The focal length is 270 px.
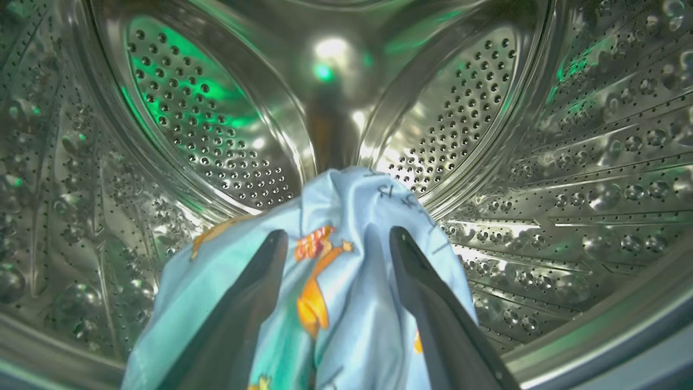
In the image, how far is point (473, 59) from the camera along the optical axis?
0.30 meters

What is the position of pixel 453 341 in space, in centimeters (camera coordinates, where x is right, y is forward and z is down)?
(2.6, 6.2, 3.7)

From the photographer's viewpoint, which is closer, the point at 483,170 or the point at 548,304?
the point at 548,304

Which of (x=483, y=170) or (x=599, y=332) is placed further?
(x=483, y=170)

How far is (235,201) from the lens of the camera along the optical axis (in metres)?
0.37

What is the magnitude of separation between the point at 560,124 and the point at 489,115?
0.08m

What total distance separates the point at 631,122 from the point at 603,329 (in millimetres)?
180

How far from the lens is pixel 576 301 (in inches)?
8.32

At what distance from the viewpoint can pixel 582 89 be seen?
0.813 ft

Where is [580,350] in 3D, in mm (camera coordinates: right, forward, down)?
(127, 133, 88)

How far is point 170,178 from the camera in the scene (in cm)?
32.1

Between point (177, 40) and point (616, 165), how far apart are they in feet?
1.43

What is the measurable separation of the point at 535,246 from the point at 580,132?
0.396ft

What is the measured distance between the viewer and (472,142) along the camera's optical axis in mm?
342

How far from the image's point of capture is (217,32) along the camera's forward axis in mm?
269

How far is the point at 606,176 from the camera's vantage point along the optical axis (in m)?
0.22

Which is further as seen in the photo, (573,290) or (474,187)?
(474,187)

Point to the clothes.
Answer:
(336, 270)
